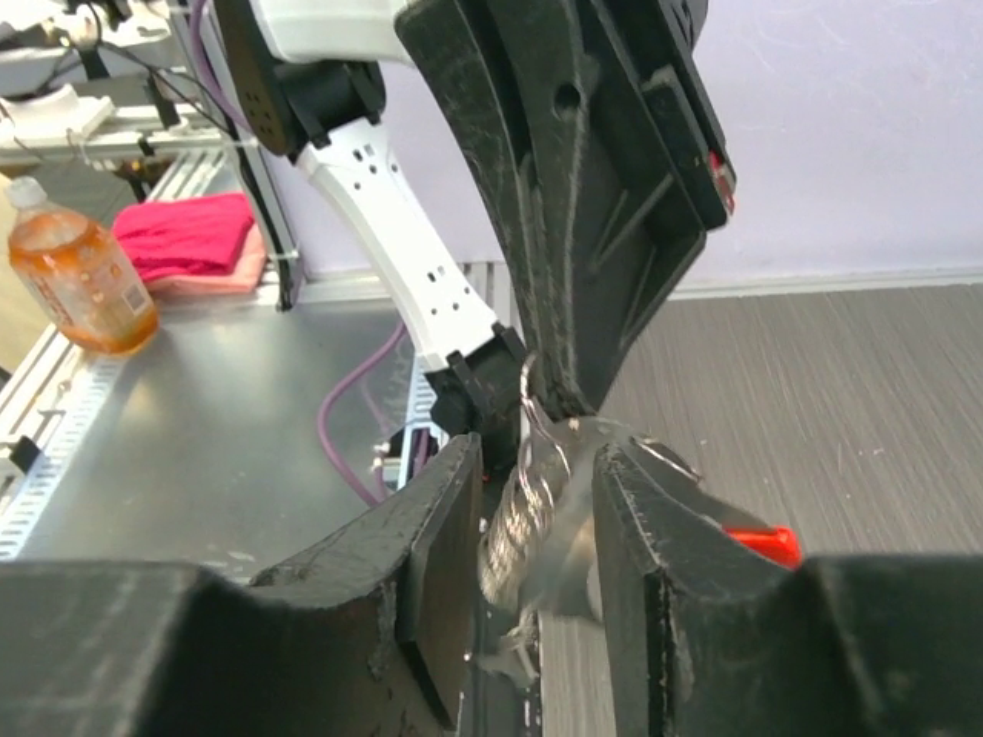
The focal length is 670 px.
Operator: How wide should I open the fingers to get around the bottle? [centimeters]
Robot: 10.0
